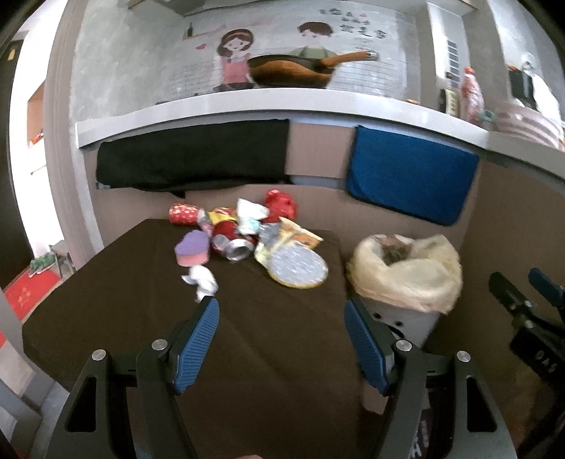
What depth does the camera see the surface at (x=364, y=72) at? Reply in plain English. 82.1cm.
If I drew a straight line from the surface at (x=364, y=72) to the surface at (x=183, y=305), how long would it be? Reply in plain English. About 114.2cm, straight-line.
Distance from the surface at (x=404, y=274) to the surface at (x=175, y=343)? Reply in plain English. Best guess: 38.4cm.
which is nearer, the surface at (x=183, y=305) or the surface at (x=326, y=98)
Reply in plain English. The surface at (x=183, y=305) is closer to the camera.
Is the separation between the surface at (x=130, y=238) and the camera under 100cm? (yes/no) Yes
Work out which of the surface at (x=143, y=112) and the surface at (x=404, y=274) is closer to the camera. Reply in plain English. The nearer one is the surface at (x=404, y=274).
